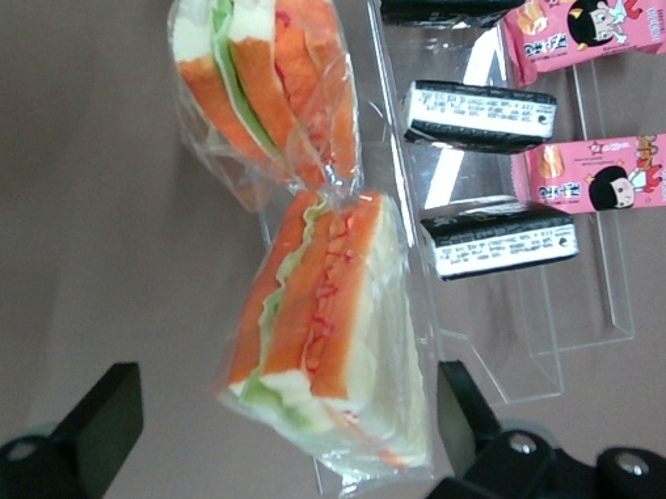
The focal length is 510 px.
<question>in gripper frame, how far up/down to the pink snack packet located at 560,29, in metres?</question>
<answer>Go 0.137 metres up.</answer>
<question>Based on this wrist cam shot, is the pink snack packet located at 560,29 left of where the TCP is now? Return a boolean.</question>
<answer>false</answer>
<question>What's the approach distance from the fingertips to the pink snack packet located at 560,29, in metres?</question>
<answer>0.191 metres in the pointing direction.</answer>
